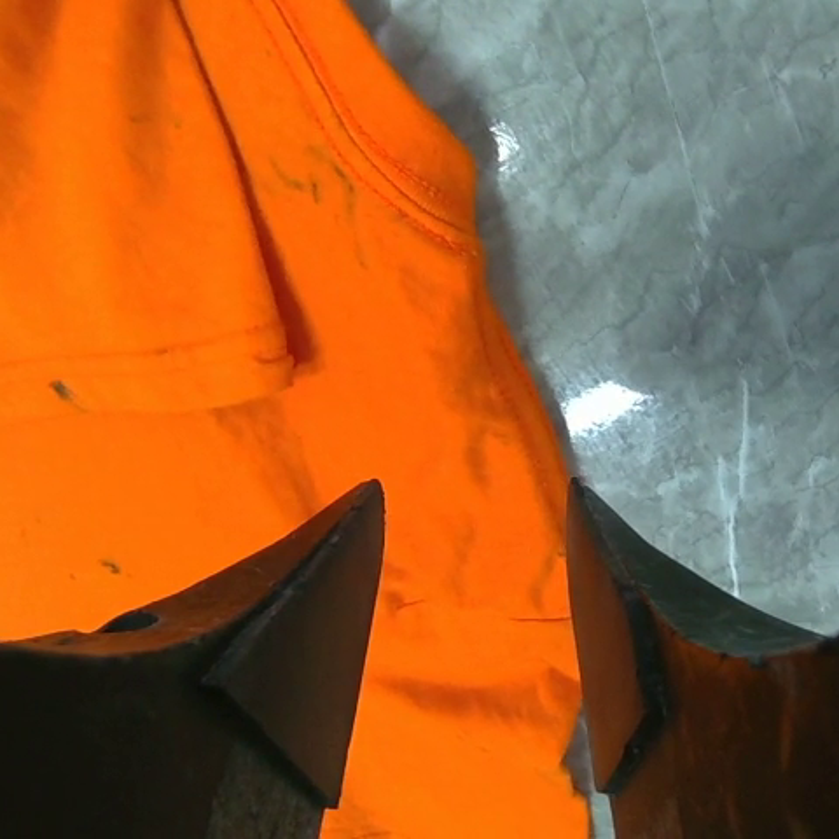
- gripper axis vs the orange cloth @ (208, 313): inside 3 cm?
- nope
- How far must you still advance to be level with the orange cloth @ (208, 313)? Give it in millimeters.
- roughly 65 mm
